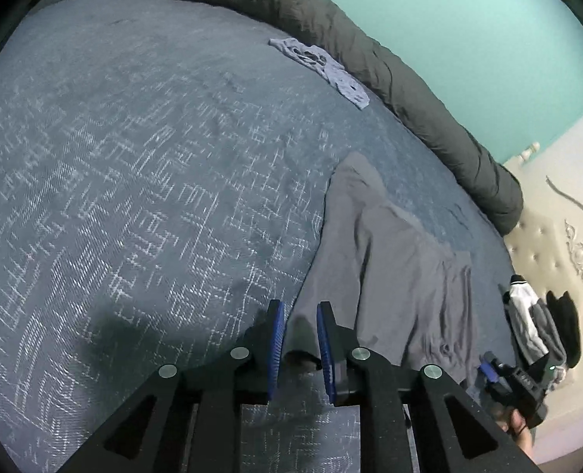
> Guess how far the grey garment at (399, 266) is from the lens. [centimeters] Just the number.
22.2
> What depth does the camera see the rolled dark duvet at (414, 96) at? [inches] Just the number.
25.1
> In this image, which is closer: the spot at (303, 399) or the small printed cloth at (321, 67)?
spot at (303, 399)
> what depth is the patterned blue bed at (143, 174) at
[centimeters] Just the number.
11.9
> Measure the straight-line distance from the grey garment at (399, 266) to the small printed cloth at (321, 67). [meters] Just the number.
0.469
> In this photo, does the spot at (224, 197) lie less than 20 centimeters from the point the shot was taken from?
yep
